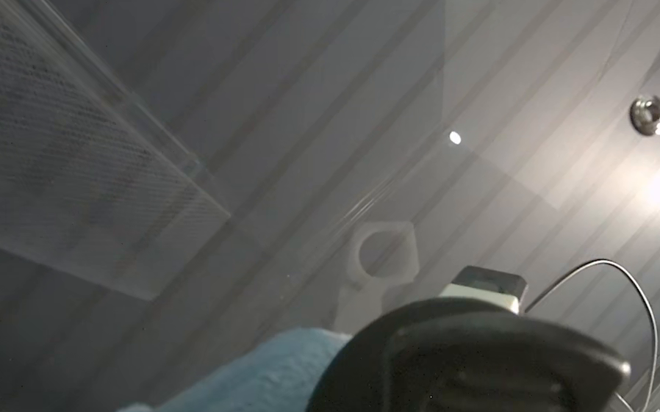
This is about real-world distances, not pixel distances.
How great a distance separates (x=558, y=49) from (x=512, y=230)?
253 millimetres

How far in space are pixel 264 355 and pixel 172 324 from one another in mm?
620

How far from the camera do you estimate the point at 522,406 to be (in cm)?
7.1

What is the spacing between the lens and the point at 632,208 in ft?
2.273

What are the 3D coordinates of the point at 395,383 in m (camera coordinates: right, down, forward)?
(0.010, 0.025, 0.074)

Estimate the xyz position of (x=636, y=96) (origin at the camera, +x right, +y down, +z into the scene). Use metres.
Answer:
(0.455, -0.156, 0.652)

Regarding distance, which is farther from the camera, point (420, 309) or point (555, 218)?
point (555, 218)

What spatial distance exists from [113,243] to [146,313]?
0.298ft

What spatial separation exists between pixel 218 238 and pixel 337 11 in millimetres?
299

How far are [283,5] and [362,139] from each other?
170 mm

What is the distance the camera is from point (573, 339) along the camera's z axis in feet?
0.220

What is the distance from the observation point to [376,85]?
638mm

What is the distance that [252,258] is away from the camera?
68.1 centimetres

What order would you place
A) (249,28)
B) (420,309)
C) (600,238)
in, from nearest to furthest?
(420,309) < (249,28) < (600,238)

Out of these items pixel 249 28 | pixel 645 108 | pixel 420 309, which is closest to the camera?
pixel 420 309

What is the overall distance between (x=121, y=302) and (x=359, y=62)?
39.6cm

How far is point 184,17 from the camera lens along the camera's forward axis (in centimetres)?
60.3

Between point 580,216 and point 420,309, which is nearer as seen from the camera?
point 420,309

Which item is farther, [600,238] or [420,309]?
[600,238]

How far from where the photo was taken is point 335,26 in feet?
2.022

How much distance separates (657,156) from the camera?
0.671m

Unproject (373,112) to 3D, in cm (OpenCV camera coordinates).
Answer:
(6.1, -11.2, 64.6)

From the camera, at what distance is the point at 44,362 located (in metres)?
0.695
